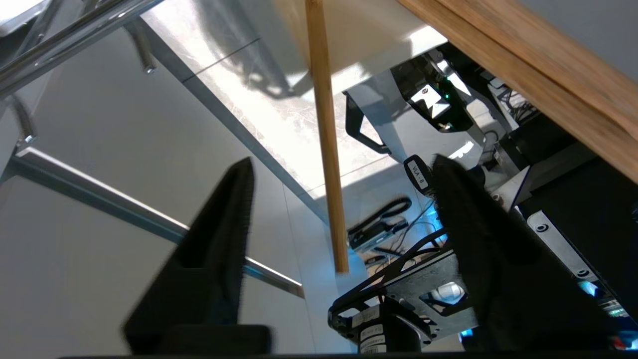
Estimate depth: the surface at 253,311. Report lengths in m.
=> 0.546 m
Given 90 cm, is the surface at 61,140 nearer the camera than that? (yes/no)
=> yes
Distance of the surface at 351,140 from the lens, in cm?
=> 110.1 cm
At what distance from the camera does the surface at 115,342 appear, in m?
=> 0.316 m
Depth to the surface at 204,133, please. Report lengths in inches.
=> 25.7 in
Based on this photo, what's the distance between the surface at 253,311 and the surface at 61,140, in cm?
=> 36.7 cm
